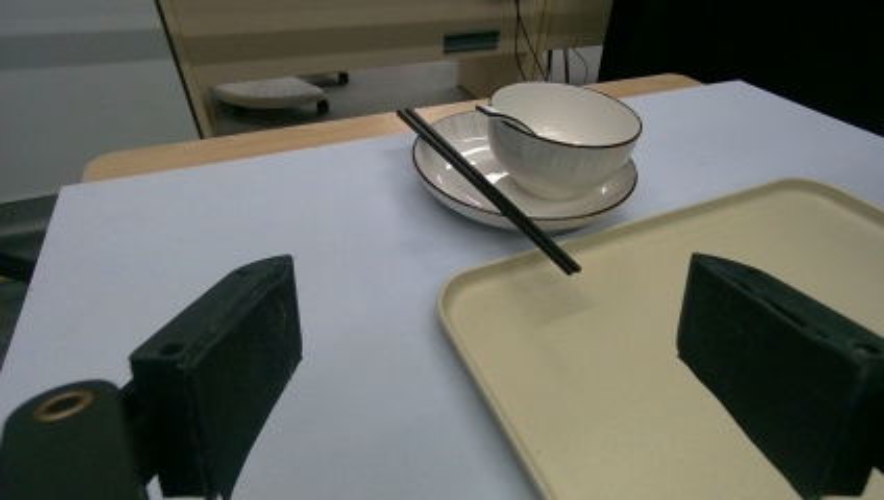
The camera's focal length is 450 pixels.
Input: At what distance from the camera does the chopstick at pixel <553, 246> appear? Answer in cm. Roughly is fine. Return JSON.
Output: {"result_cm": 27}
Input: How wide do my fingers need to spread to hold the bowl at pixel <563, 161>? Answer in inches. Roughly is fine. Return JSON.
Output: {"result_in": 4}
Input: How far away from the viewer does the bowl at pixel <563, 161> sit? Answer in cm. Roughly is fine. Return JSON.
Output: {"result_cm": 31}
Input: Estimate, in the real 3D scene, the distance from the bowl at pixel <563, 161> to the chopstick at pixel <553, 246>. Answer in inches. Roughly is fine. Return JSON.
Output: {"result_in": 3}
